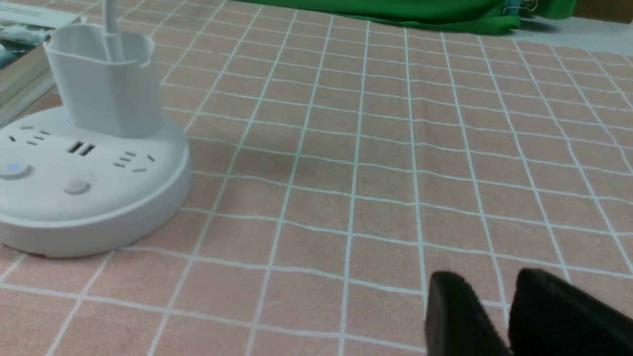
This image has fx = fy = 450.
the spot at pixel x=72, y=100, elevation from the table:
55 millimetres.
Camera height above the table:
224 millimetres.
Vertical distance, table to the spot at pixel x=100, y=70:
82 millimetres.
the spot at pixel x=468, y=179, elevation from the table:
0 millimetres.
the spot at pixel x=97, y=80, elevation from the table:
74 millimetres.
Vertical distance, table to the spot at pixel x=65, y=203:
31 millimetres.
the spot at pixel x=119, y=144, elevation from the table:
32 millimetres.
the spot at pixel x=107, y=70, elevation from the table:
82 millimetres.
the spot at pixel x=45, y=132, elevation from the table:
32 millimetres.
